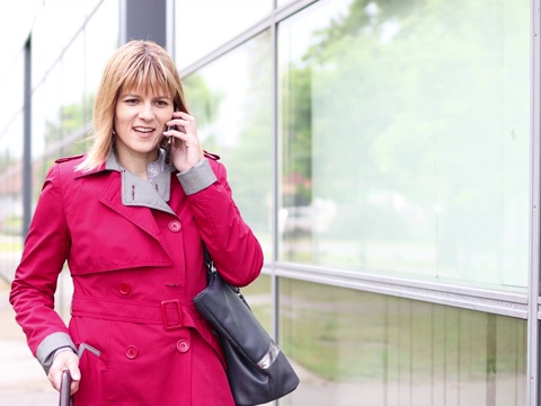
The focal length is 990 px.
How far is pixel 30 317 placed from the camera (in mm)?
2430

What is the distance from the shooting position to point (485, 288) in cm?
346

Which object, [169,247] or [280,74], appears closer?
[169,247]

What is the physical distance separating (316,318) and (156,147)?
2625 millimetres

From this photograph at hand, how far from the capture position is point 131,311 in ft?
7.88

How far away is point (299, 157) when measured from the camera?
5264mm

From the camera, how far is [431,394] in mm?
3818

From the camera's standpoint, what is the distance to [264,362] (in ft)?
8.21

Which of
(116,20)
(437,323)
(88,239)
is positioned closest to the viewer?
(88,239)

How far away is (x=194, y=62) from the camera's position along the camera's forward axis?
6990 millimetres

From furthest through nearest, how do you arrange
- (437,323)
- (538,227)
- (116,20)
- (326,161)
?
(116,20) > (326,161) > (437,323) > (538,227)

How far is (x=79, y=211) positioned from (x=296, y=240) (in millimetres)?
2959

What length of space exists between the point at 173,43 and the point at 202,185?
5.24 m

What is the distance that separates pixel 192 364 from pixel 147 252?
0.98 feet

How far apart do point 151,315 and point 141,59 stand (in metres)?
0.62

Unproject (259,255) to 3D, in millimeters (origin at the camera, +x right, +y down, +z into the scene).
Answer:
(-27, 132, 2496)

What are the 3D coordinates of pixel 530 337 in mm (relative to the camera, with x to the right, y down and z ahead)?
(808, 419, 3078)

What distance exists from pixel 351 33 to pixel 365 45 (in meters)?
0.18

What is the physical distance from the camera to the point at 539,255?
10.1 ft

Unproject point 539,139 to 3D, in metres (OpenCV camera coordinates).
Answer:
(0.84, -0.20, 3.10)

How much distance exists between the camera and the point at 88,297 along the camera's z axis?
245 centimetres

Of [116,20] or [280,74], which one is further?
[116,20]

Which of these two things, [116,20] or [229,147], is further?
[116,20]
